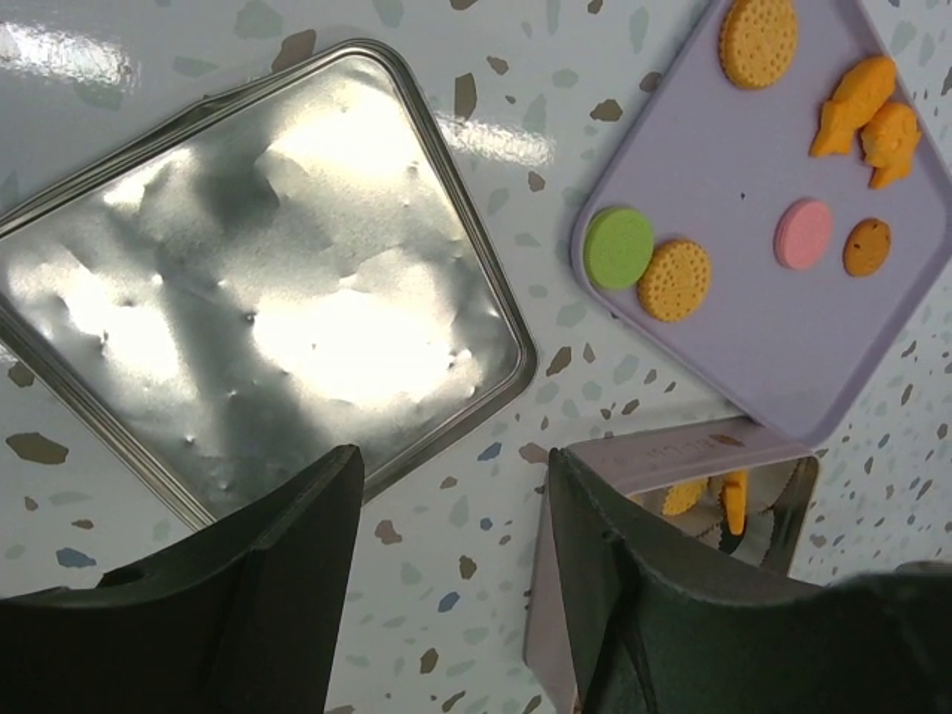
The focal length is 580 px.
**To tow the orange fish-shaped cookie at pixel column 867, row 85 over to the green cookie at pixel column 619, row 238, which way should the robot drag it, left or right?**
left

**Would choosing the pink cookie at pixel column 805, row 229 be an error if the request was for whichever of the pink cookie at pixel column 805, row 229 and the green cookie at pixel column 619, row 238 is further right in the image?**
no

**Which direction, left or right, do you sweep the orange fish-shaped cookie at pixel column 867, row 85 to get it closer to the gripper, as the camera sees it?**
left

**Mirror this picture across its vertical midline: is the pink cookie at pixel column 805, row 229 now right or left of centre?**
left

